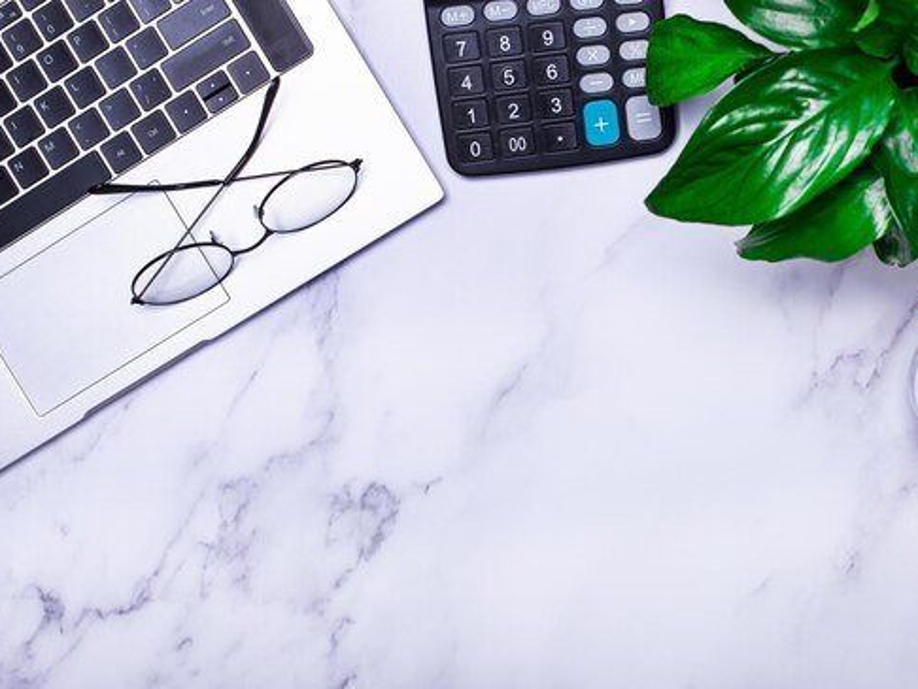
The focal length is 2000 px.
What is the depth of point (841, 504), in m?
1.101
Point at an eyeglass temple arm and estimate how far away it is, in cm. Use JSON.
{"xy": [210, 182], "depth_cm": 108.1}
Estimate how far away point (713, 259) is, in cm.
109.5
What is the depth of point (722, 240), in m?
1.094
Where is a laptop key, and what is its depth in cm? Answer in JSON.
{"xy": [204, 55], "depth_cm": 106.6}
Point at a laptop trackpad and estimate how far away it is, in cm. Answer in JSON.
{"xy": [85, 302], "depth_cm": 109.5}
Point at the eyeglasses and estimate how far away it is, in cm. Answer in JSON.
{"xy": [271, 214], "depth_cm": 108.1}
